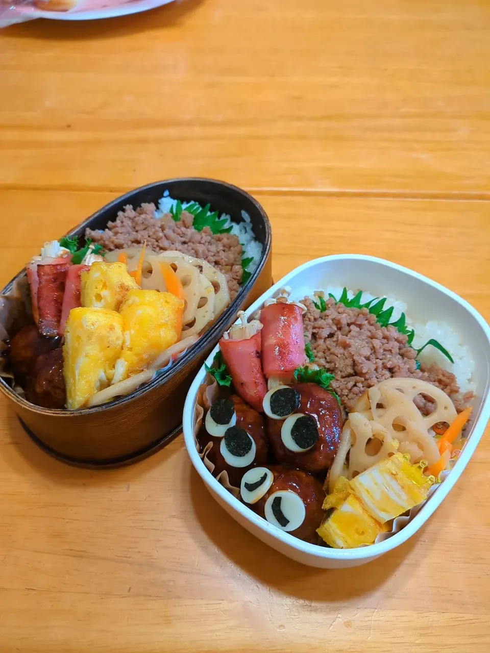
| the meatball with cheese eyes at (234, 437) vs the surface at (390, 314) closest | The meatball with cheese eyes at (234, 437). |
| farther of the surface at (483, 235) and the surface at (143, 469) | The surface at (483, 235). |
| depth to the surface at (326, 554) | 29 cm. |
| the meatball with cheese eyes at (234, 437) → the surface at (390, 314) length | 12 cm. |
